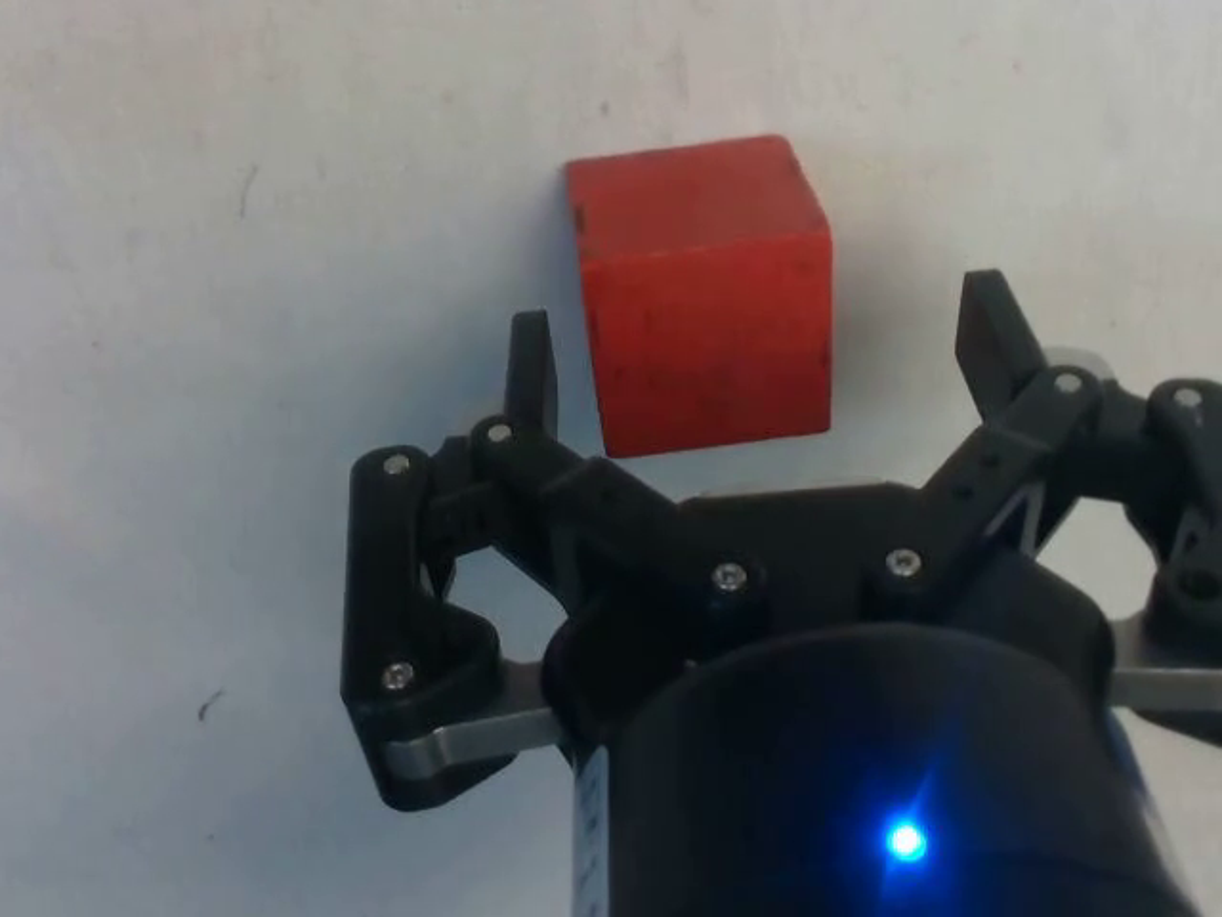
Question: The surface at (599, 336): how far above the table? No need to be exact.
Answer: Approx. 5 cm.

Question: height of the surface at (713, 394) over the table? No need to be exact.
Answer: Approx. 5 cm.

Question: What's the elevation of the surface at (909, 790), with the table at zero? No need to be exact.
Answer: Approx. 18 cm.

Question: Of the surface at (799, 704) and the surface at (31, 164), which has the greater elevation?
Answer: The surface at (799, 704).

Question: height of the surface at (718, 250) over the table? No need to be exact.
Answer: Approx. 5 cm.

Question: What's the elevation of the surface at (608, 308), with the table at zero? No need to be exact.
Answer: Approx. 5 cm.

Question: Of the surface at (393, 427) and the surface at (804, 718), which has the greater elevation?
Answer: The surface at (804, 718).

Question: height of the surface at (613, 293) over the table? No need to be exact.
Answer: Approx. 5 cm.

